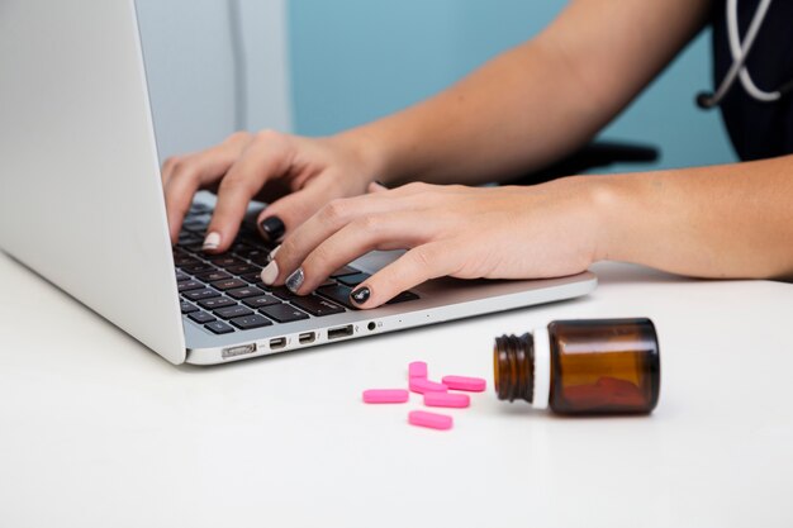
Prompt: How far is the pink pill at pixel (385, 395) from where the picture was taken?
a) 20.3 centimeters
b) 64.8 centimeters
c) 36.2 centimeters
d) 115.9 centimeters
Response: b

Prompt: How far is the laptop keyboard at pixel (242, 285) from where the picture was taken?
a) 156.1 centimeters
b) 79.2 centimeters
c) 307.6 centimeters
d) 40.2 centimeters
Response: b

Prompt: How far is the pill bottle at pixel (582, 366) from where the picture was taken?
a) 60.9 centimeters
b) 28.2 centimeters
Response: a

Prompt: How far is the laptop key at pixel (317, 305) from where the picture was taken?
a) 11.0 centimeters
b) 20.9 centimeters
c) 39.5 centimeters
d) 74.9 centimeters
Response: d

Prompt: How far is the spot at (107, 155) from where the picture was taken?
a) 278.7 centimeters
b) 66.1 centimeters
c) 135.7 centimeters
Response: b

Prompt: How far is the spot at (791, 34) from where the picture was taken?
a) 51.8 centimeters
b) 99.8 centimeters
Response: b

